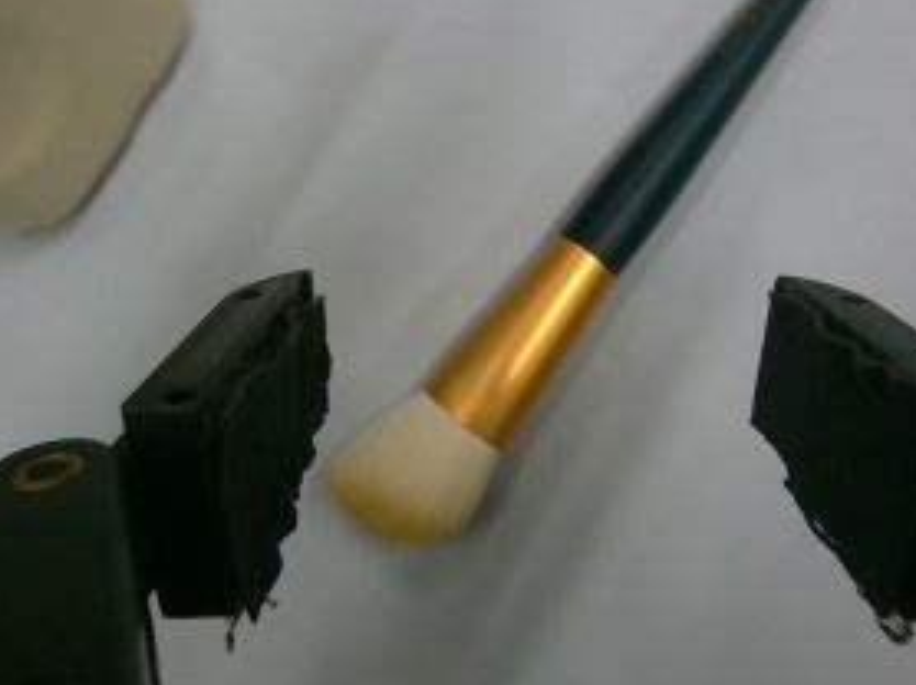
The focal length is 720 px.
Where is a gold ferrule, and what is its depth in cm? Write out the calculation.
Pixel: (492, 377)
Opposite edges: (461, 419), (582, 247)
Size in pixels = sqrt((582 - 461)^2 + (419 - 247)^2) = 210 px
Actual size ≈ 4.5 cm
Distance = focal length * actual size / size in pixels = 720 * 4.5 / 210 = 15.4 cm
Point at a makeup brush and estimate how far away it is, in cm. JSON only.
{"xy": [413, 465], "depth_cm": 14.9}
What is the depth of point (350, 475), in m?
0.152
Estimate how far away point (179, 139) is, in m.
0.184
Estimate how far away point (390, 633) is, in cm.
16.5
